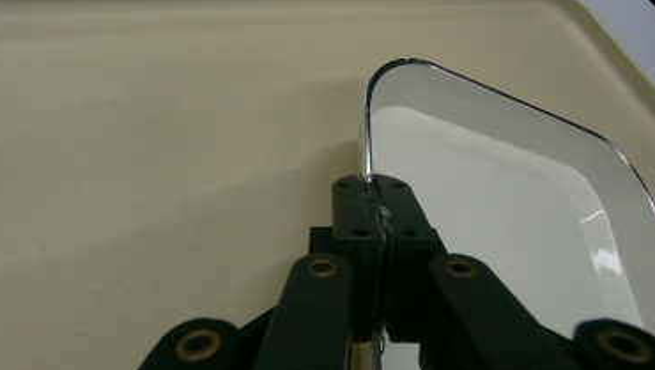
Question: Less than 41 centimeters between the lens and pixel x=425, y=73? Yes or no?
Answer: yes

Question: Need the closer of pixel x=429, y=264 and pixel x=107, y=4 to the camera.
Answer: pixel x=429, y=264

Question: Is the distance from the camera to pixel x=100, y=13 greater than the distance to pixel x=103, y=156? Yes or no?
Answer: yes

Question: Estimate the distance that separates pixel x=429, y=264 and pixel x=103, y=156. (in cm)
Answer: 10.7

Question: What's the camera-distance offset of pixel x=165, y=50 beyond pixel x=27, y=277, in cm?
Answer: 4.6

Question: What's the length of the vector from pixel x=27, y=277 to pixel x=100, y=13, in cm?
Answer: 9.8

